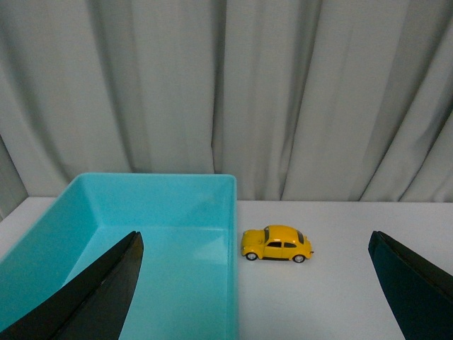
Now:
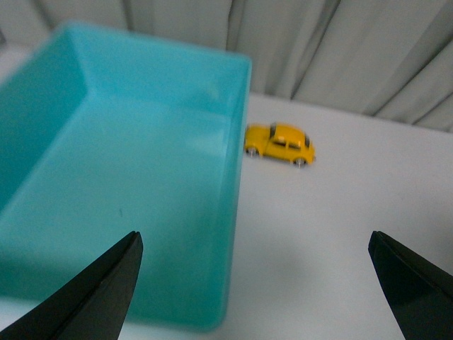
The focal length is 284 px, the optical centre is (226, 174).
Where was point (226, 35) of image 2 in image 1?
[212, 159]
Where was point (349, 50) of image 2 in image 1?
[317, 152]
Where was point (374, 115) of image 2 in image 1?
[359, 200]
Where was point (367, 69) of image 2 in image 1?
[338, 163]
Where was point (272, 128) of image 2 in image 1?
[266, 232]
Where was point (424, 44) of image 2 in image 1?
[377, 136]
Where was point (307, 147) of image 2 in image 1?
[302, 244]
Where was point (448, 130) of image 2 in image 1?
[432, 200]
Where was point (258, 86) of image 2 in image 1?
[248, 194]
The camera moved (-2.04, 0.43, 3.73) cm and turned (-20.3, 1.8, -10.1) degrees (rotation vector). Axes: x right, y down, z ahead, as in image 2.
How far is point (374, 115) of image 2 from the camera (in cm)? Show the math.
Same point in image 1: (359, 200)
Lens distortion: small
Corrected for the turn = (359, 200) rotated by (20.3, -1.8, 10.1) degrees = (353, 121)
Parallax in x = 353 - 374 = -21 px
Pixels from centre = 353 - 226 = 127 px
Depth = (focal length * move right - pixels from centre * move ahead) / parallax = (284 * (-2.04) - 127 * 3.73) / (-21) = (-579.36 - 473.71) / (-21) = -1053.07 / (-21) = 50.1 cm
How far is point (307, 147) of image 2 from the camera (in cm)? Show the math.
Same point in image 1: (302, 244)
Lens distortion: small
Corrected for the turn = (302, 244) rotated by (20.3, -1.8, 10.1) degrees = (286, 153)
Parallax in x = 286 - 307 = -21 px
Pixels from centre = 286 - 226 = 60 px
Depth = (focal length * move right - pixels from centre * move ahead) / parallax = (284 * (-2.04) - 60 * 3.73) / (-21) = (-579.36 - 223.8) / (-21) = -803.16 / (-21) = 38.2 cm
